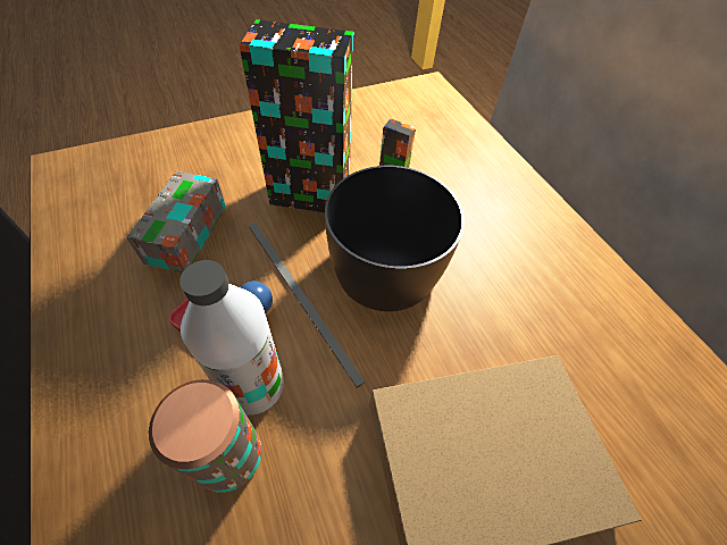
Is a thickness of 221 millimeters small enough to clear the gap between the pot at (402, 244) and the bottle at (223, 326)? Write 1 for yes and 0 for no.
0
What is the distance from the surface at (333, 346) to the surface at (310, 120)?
262 millimeters.
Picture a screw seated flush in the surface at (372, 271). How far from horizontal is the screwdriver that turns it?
1 degree.
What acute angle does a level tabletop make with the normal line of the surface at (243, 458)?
0 degrees.
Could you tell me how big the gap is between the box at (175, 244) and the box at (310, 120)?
62 millimeters.
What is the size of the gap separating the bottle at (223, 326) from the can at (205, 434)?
8 millimeters.
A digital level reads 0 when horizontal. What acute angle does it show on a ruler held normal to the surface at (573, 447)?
90 degrees.
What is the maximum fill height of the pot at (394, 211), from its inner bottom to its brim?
100 millimeters.
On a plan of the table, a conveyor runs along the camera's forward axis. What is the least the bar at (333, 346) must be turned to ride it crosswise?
56 degrees.
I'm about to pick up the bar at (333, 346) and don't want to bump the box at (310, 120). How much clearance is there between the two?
42 millimeters.
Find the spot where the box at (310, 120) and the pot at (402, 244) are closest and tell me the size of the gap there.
33 millimeters.
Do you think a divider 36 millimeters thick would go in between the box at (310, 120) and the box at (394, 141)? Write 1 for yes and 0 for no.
1
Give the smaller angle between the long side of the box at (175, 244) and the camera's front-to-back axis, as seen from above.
9 degrees.
